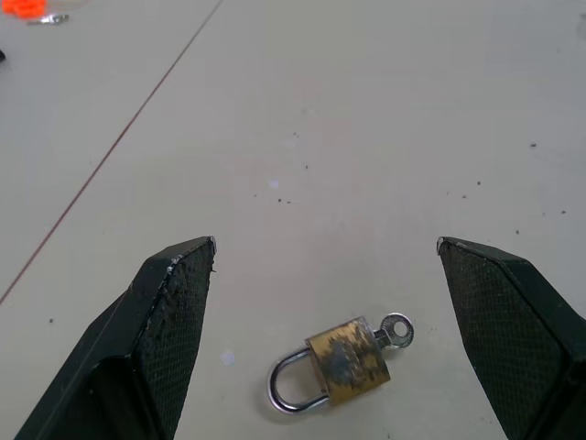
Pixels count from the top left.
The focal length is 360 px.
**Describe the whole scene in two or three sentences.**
A worn brass padlock with a key in it lies on a pale, speckled surface between two dark gripper fingers. A thin reddish line runs diagonally across the left side. Near the top left corner there is a bright orange item next to a small shiny metal one, with part of something black at the left edge.

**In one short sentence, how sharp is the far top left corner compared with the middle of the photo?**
The top left corner looks a little blurrier than the middle.

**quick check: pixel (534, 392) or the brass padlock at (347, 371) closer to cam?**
Pixel (534, 392)

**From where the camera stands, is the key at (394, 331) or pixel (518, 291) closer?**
Pixel (518, 291)

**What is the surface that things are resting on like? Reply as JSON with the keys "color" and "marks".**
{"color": "pale grey or off-white", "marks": "small dark specks and a thin reddish line"}

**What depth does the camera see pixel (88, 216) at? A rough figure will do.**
~17 centimetres

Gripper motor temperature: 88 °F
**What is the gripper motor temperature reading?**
It reads 88 °F.

